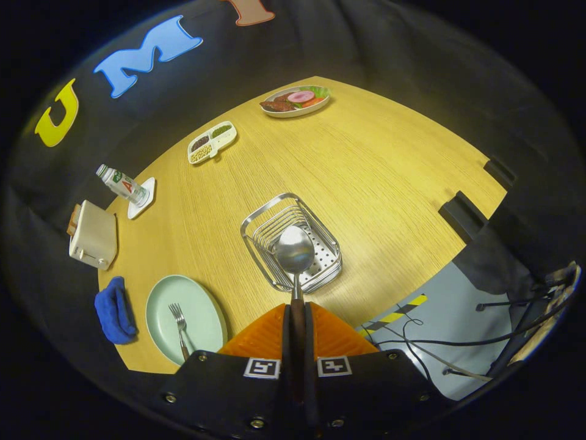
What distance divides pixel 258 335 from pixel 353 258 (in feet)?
0.669

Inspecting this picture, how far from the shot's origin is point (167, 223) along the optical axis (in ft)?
1.507

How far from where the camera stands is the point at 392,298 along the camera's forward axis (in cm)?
22.0

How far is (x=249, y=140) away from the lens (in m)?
0.527

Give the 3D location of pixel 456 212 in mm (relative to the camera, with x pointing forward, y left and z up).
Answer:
(213, -229, 15)

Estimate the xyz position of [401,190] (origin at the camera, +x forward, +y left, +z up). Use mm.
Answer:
(293, -179, 58)

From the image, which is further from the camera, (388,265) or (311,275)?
(311,275)

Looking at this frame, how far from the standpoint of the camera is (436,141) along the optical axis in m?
0.317

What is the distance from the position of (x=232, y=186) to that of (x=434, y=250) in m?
0.419

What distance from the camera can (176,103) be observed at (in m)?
0.593

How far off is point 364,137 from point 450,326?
111.4 cm

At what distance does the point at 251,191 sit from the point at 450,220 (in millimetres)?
369

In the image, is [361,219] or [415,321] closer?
[361,219]

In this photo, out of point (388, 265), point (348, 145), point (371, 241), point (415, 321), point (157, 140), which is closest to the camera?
point (388, 265)

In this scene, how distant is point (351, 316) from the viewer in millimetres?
227

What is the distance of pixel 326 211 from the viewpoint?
1.055 feet

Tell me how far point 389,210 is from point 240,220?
265mm

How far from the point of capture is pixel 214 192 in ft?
1.476

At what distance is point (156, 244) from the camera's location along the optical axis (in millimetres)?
435

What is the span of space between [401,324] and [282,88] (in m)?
1.446

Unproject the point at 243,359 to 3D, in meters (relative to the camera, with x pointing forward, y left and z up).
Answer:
(0.063, 0.022, -0.067)

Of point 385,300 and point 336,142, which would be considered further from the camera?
point 336,142

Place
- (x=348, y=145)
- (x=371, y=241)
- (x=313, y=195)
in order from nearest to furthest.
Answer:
(x=371, y=241) < (x=313, y=195) < (x=348, y=145)
